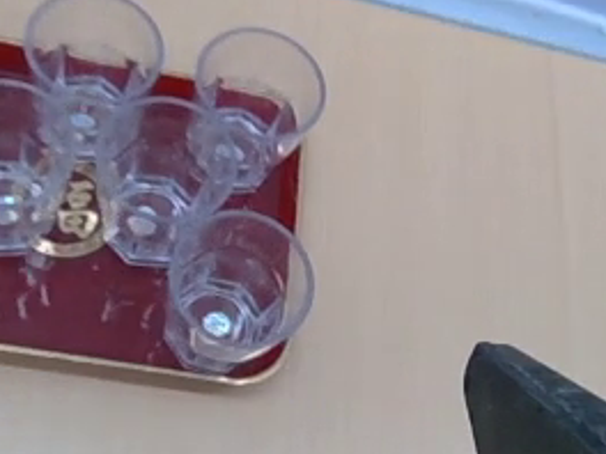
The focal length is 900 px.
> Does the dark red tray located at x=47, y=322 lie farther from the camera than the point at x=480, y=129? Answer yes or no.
No.
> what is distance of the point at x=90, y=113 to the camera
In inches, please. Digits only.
18.0
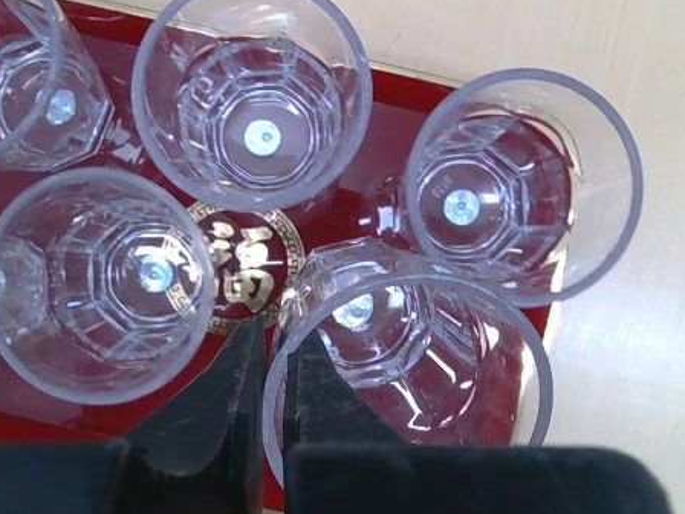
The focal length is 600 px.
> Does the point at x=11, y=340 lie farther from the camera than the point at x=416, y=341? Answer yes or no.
No.
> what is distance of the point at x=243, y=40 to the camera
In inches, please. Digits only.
7.8
